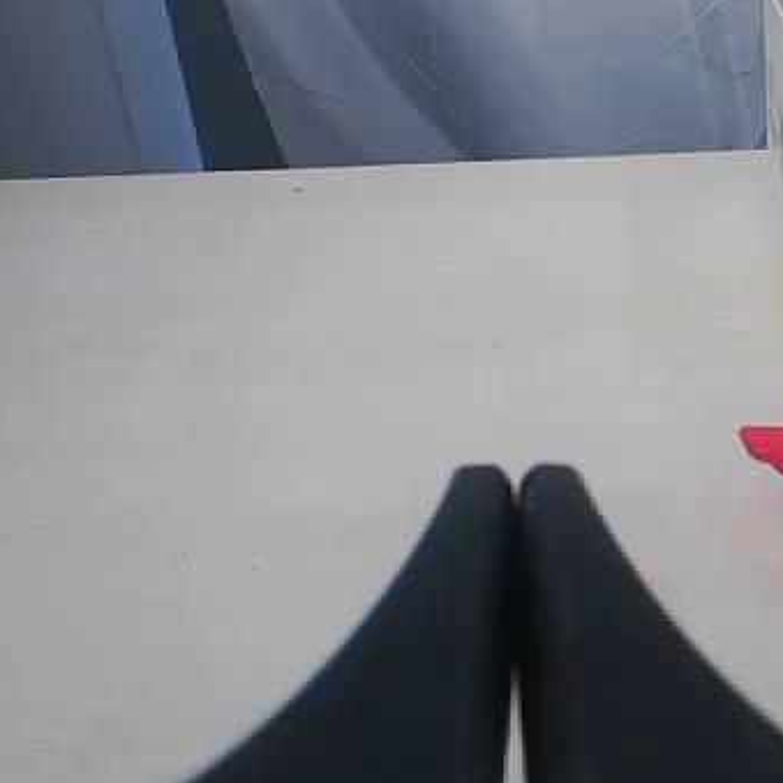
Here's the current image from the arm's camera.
fingertips—the red feet seen at (770, 444) distance?
Answer: 28.1 centimeters
